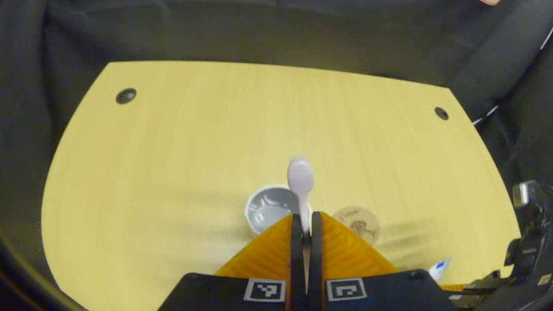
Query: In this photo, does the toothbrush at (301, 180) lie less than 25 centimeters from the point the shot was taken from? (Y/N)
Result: Y
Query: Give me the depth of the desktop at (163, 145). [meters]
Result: The camera is 0.440 meters from the desktop at (163, 145).
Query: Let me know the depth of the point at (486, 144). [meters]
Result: About 0.628 meters from the camera.
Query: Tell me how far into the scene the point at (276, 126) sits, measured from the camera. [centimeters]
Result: Roughly 49.9 centimeters from the viewpoint.
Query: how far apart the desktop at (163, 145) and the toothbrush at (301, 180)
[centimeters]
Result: Around 38.9 centimeters, point to point.
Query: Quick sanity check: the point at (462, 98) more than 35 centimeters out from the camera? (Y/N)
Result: Y
